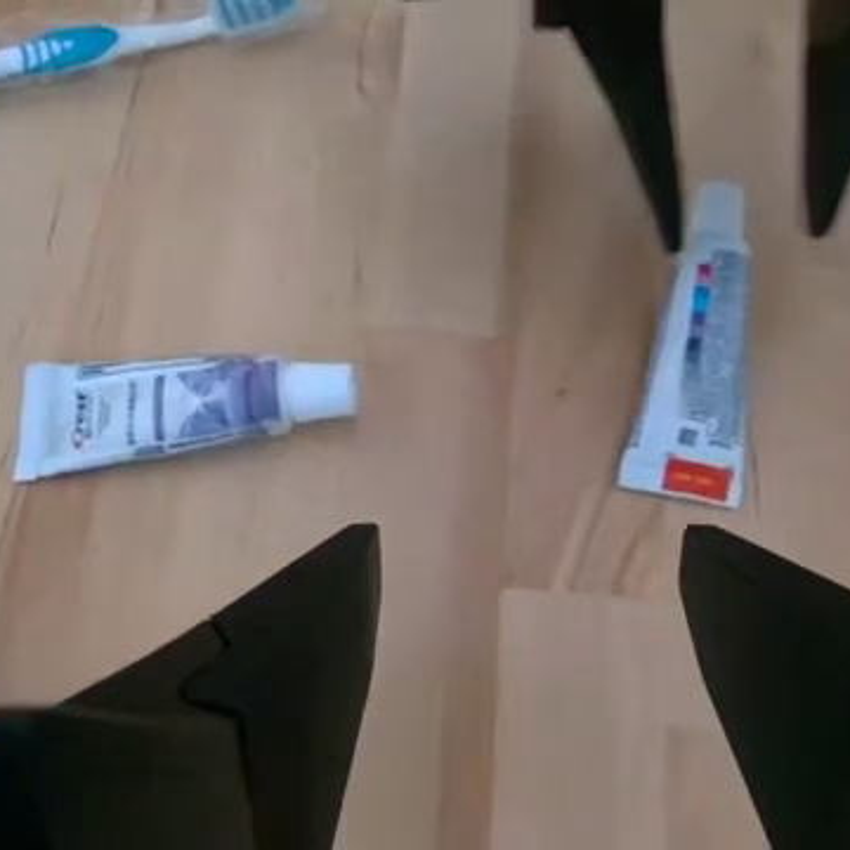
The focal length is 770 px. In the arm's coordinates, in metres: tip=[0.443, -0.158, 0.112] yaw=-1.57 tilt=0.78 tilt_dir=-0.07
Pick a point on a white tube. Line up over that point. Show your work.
White tube: pixel (126, 412)
Where the gripper would land: (478, 666)
Error right in the picture ≈ -0.101 m
Error up in the picture ≈ 0.066 m
Picture right, in the arm's axes = (cos(yaw), sin(yaw)) = (cos(-1.57), sin(-1.57)) = (0.001, -1.000)
Picture up, in the arm's axes = (-sin(yaw), cos(yaw)) = (1.000, 0.001)
Move = error right × picture right + error up × picture up = -0.101 × (0.001, -1.000) + 0.066 × (1.000, 0.001) = (0.066, 0.101) m
New position = tip + move = (0.443, -0.158) + (0.066, 0.101) = (0.509, -0.057) m
Length of the move = √(0.066² + 0.101²) = 0.121 m
Lined up already (within 0.02 m)? 0.121 ≥ 0.02, so no
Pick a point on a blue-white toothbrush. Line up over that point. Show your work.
Blue-white toothbrush: pixel (74, 48)
Where the gripper would land: (478, 666)
Error right in the picture ≈ -0.140 m
Error up in the picture ≈ 0.199 m
Picture right, in the arm's axes = (cos(yaw), sin(yaw)) = (cos(-1.57), sin(-1.57)) = (0.001, -1.000)
Picture up, in the arm's axes = (-sin(yaw), cos(yaw)) = (1.000, 0.001)
Move = error right × picture right + error up × picture up = -0.140 × (0.001, -1.000) + 0.199 × (1.000, 0.001) = (0.199, 0.140) m
New position = tip + move = (0.443, -0.158) + (0.199, 0.140) = (0.642, -0.018) m
Length of the move = √(0.199² + 0.140²) = 0.243 m
Lined up already (within 0.02 m)? 0.243 ≥ 0.02, so no
